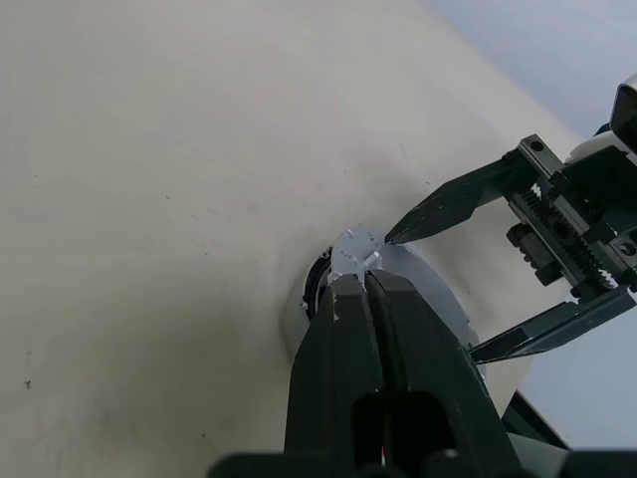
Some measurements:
(1) Need to know if the surface at (166, 339) is further from the camera than the surface at (131, 434).
Solution: yep
(2) Need to know if the surface at (430, 217) is further from the camera than the surface at (291, 178).
Solution: nope
(3) Now find how far the surface at (131, 434) is from the surface at (539, 193).
Solution: about 198 millimetres
